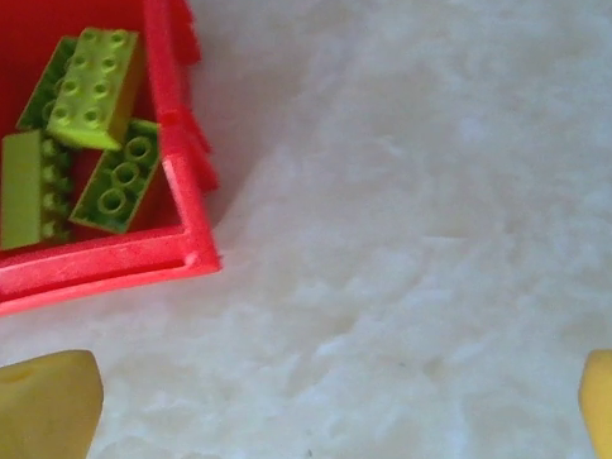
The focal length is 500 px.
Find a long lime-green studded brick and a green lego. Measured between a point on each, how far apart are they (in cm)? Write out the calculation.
Long lime-green studded brick: at (33, 209), depth ≈ 24.6 cm
Green lego: at (104, 75), depth ≈ 26.1 cm
Difference in the image plane ≈ 7.6 cm
Depth difference = 26.1 − 24.6 = 1.5 cm
Distance = √(difference in the image plane² + depth difference²) = √(7.6² + 1.5²) = 7.7 cm
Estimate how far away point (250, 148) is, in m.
0.296
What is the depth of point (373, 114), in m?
0.304
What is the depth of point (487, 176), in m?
0.288
